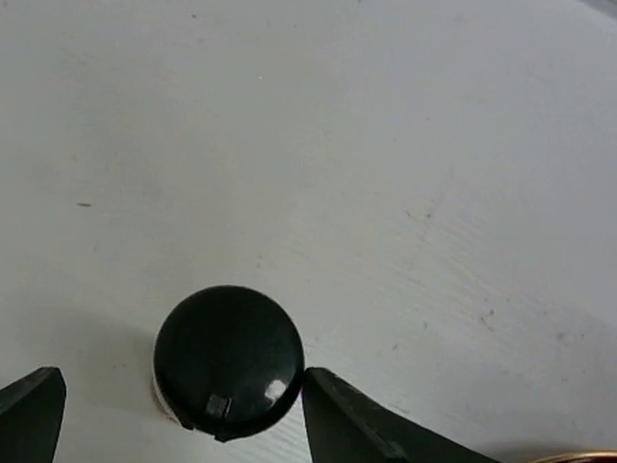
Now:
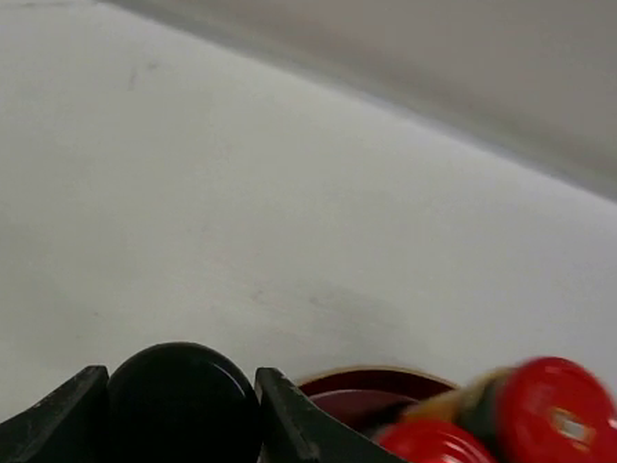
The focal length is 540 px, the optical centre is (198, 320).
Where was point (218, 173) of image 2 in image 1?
[457, 136]
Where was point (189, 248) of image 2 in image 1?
[404, 237]
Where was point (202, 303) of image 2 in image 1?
[410, 316]
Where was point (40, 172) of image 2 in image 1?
[225, 105]
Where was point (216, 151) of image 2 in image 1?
[458, 104]
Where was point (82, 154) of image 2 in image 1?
[281, 86]
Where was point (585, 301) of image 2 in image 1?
out of view
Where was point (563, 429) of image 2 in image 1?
out of view
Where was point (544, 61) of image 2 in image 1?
out of view
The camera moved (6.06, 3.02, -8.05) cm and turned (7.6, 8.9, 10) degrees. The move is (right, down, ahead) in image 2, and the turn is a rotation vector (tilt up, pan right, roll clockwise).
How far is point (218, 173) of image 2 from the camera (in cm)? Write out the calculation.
Match in image 1: (457, 136)
Lens distortion: small
With the camera's turn undone = (457, 136) rotated by (-7.6, -8.9, -10) degrees = (327, 189)
Shift in x = 327 - 218 = 109 px
Pixels from centre = 327 - 198 = 129 px
Depth = (focal length * move right - pixels from centre * move ahead) / shift = (540 * 6.06 - 129 * (-8.05)) / 109 = (3272.4 - (-1038.45)) / 109 = 4310.85 / 109 = 39.5 cm
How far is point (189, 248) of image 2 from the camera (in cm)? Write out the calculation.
Match in image 1: (404, 237)
Lens distortion: small
With the camera's turn undone = (404, 237) rotated by (-7.6, -8.9, -10) degrees = (300, 286)
Shift in x = 300 - 189 = 111 px
Pixels from centre = 300 - 198 = 102 px
Depth = (focal length * move right - pixels from centre * move ahead) / shift = (540 * 6.06 - 102 * (-8.05)) / 111 = (3272.4 - (-821.1)) / 111 = 4093.5 / 111 = 36.9 cm
